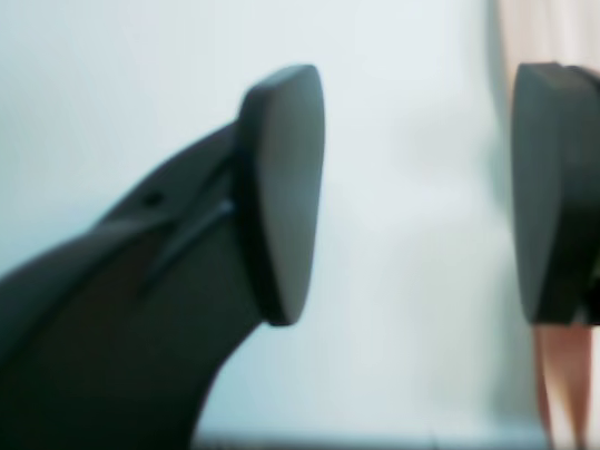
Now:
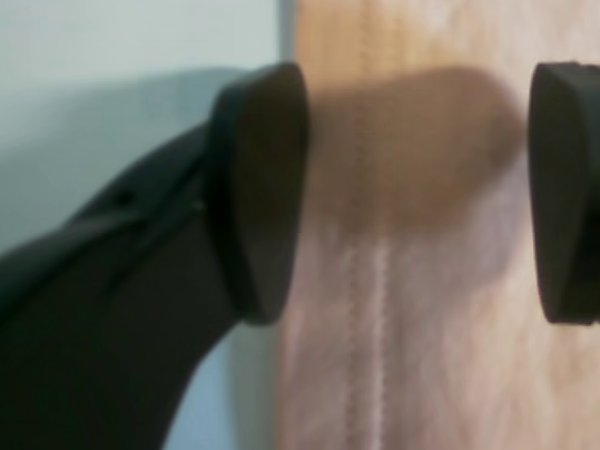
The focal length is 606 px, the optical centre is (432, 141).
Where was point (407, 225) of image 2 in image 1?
out of view
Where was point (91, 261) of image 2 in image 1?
on the gripper
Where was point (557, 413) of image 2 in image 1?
out of view
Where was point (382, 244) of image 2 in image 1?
out of view
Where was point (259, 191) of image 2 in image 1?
on the gripper
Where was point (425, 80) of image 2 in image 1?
out of view
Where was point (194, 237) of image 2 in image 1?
on the gripper
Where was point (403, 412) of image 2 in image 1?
out of view
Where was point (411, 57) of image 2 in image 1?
out of view
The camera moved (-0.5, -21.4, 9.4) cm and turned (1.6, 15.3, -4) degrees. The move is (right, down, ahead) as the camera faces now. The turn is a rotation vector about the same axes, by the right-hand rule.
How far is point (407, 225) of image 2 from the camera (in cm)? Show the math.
In image 1: out of view, so can't triangulate
Estimated depth: about 12.6 cm
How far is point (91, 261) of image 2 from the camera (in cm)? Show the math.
In image 1: it moves with the camera, so can't triangulate
Estimated depth: about 6.6 cm
